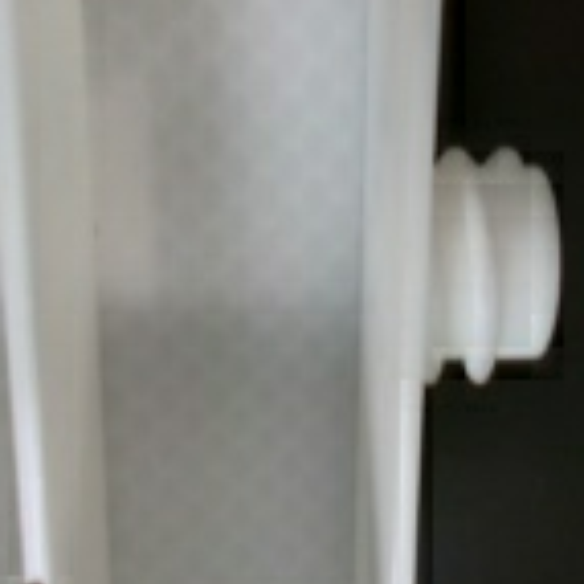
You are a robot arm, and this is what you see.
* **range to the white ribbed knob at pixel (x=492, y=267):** 11.5 centimeters
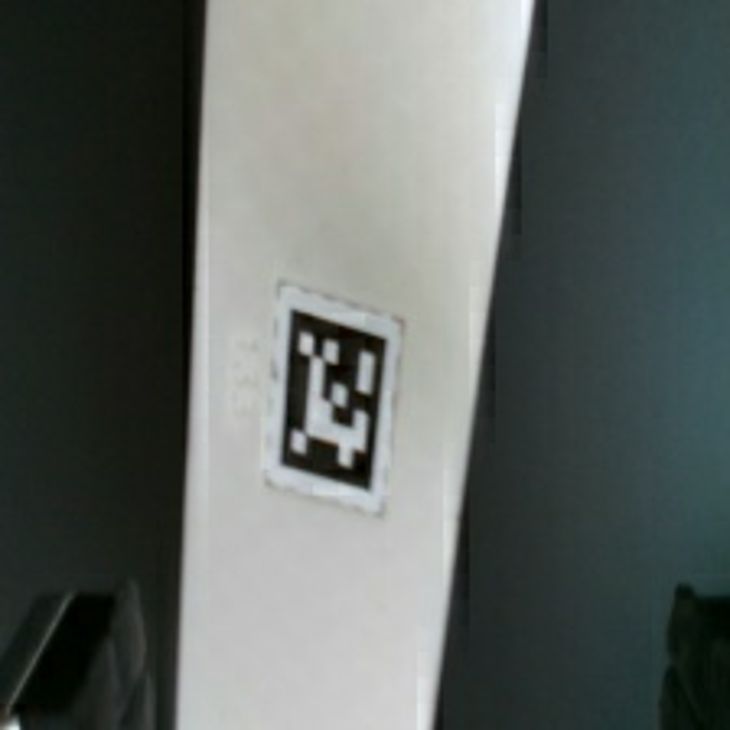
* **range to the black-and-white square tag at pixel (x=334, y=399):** 10.6 centimeters
